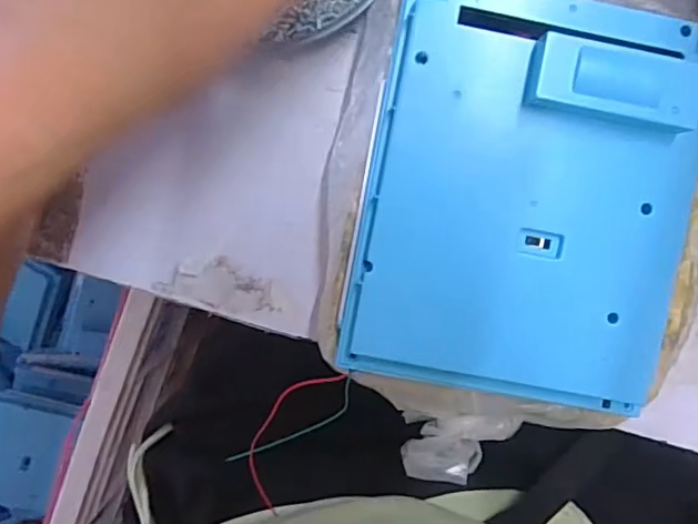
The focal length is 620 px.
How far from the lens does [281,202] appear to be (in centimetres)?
30.2

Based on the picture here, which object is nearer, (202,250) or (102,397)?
(202,250)

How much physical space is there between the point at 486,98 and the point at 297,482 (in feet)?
0.775

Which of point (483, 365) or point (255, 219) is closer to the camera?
point (483, 365)

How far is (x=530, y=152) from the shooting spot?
0.753 ft

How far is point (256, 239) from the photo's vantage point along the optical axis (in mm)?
307

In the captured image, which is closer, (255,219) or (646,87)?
(646,87)

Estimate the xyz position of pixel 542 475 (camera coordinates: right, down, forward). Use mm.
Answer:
(111, 122, 352)

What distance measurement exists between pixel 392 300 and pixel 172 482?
0.230 metres

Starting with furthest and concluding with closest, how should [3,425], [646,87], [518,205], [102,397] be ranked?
[3,425], [102,397], [518,205], [646,87]

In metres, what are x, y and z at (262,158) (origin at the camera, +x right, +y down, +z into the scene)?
(-0.040, -0.050, 0.298)

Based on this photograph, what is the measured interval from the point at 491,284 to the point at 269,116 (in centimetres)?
13.2

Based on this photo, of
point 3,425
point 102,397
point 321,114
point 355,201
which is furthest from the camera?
point 3,425

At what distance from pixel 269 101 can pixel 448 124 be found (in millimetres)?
98

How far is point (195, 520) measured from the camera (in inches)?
14.83

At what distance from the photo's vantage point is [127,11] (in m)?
0.174

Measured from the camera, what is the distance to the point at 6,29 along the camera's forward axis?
0.173 m

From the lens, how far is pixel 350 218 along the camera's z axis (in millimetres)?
259

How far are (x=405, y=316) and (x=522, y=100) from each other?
94 mm

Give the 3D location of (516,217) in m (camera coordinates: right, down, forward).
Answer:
(0.065, -0.018, 0.234)

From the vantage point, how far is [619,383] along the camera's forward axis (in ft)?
0.797

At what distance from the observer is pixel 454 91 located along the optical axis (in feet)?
0.751

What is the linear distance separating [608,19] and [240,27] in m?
0.136
